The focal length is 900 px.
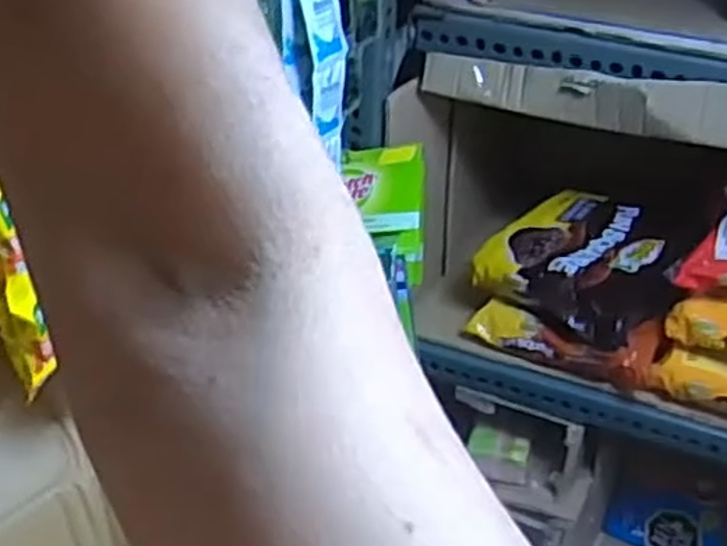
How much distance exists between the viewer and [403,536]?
0.160 m

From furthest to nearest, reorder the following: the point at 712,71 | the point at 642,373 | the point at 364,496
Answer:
the point at 642,373
the point at 712,71
the point at 364,496

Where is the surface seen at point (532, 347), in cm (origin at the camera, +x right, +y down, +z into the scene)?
(17.6, 7.7, 92.7)

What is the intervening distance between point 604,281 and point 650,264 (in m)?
0.050

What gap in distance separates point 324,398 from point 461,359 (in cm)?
81.9

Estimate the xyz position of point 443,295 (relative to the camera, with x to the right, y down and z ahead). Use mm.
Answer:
(97, 27, 1088)

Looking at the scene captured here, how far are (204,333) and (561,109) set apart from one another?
69.8 cm

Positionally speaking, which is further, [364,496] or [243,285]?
[243,285]

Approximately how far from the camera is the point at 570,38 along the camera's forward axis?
0.826 meters

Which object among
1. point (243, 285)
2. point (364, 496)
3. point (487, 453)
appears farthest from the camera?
point (487, 453)

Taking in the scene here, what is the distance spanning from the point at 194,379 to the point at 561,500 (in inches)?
35.26

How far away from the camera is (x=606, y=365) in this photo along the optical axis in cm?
87.8

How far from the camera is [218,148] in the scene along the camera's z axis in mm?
186

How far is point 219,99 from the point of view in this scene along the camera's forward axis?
187 millimetres

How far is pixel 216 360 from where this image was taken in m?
0.176

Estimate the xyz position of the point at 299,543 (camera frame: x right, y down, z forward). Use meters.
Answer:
(-0.011, 0.048, 0.157)

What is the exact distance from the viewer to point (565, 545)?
999mm

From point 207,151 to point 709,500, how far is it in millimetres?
1098

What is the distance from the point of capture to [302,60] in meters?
0.633

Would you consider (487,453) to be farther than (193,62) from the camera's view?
Yes

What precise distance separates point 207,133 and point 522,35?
0.709 metres

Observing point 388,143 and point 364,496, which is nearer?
point 364,496

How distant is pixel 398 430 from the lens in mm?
172
